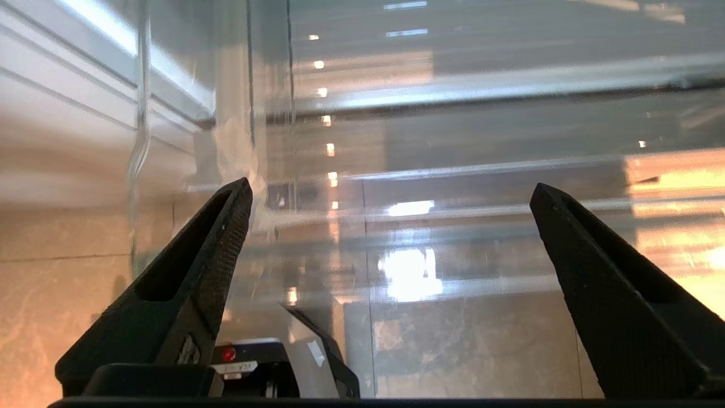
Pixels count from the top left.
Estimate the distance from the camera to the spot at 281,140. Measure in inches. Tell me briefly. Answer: Approximately 14.3 in.
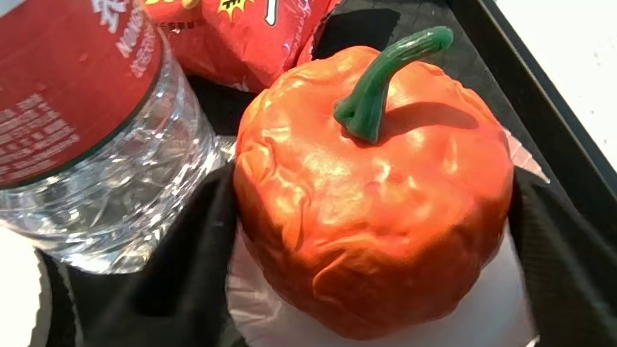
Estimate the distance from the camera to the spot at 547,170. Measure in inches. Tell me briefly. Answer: Approximately 6.2 in.
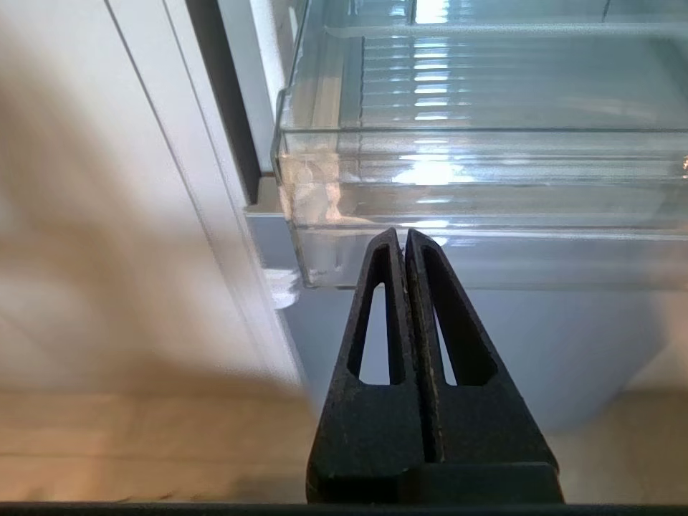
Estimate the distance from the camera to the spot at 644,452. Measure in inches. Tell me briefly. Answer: Approximately 39.2 in.
